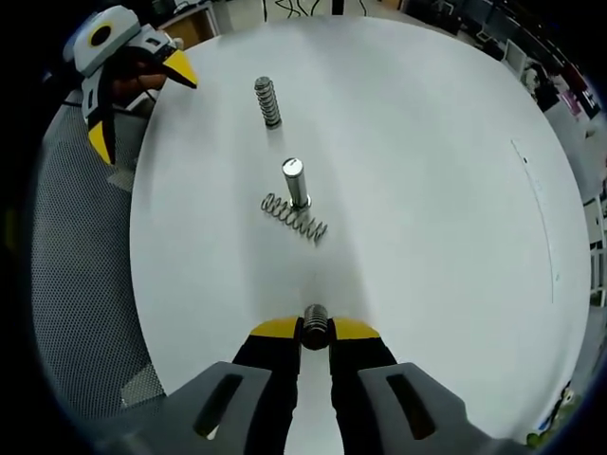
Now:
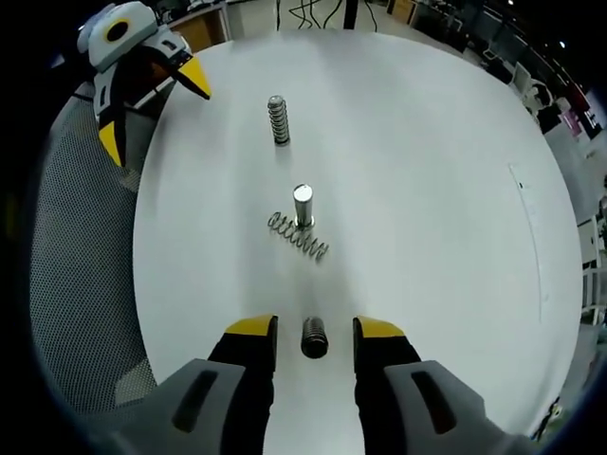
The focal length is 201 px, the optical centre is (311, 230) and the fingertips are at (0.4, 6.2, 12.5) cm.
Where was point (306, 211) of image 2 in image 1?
[300, 189]
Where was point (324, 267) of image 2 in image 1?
[324, 249]
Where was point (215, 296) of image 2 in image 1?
[215, 287]
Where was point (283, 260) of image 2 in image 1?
[280, 243]
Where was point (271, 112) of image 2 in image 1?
[259, 94]
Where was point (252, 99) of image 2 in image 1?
[241, 88]
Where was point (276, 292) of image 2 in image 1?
[277, 279]
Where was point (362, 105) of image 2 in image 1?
[355, 86]
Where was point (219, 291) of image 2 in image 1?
[219, 282]
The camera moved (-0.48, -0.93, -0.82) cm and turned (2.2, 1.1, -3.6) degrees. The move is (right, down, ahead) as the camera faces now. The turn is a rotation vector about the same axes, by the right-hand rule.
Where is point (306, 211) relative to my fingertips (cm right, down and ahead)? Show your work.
Match in image 1: (300, 189)
Lens distortion: small
Without the rotation = (300, 189) rotated by (-2.2, -1.1, 3.6) degrees = (299, 196)
Parallax in y = 196 - 211 = -15 px
Pixels from centre = 196 - 230 = -34 px
Depth = (focal length × move down - pixels from centre × move ahead) / parallax = (201 × (-0.93) - (-34) × (-0.82)) / (-15) = (-186.93 - 27.88) / (-15) = -214.81 / (-15) = 14.3 cm
Right of the camera = (x - centre x) × depth / focal length = (306 - 311) × 14.3 / 201 = -0.4 cm
Down from the camera = (y - centre y) × depth / focal length = (211 - 230) × 14.3 / 201 = -1.4 cm
Offset = (right, down, depth) - fingertips = (-0.4, -1.4, 14.3) - (0.4, 6.2, 12.5) = (-0.8, -7.6, 1.8) cm
Between the fingers? no
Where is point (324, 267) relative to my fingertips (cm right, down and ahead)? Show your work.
Match in image 1: (324, 249)
Lens distortion: small
Without the rotation = (324, 249) rotated by (-2.2, -1.1, 3.6) degrees = (319, 257)
Parallax in y = 257 - 267 = -10 px
Pixels from centre = 257 - 230 = 27 px
Depth = (focal length × move down - pixels from centre × move ahead) / parallax = (201 × (-0.93) - 27 × (-0.82)) / (-10) = (-186.93 - (-22.14)) / (-10) = -164.79 / (-10) = 16.5 cm
Right of the camera = (x - centre x) × depth / focal length = (324 - 311) × 16.5 / 201 = 1.1 cm
Down from the camera = (y - centre y) × depth / focal length = (267 - 230) × 16.5 / 201 = 3.0 cm
Offset = (right, down, depth) - fingertips = (1.1, 3.0, 16.5) - (0.4, 6.2, 12.5) = (0.7, -3.2, 4.0) cm
Between the fingers? no
